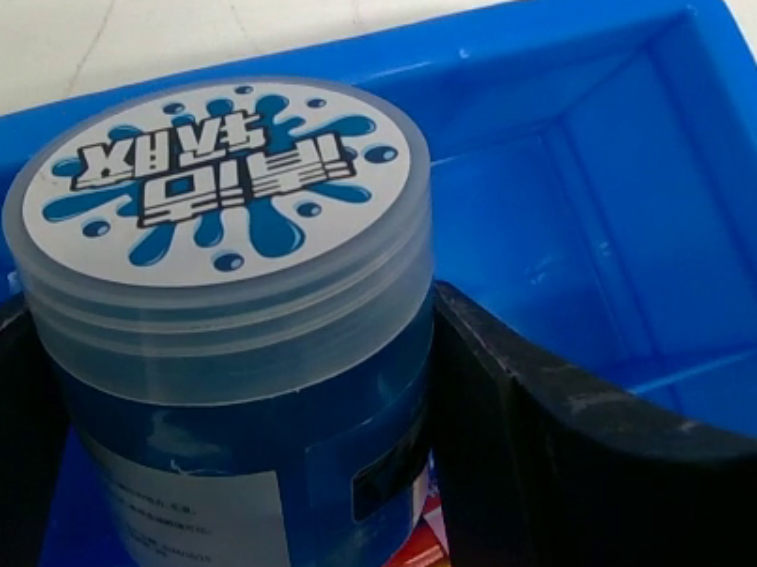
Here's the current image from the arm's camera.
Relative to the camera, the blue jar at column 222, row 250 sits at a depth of 0.085 meters.
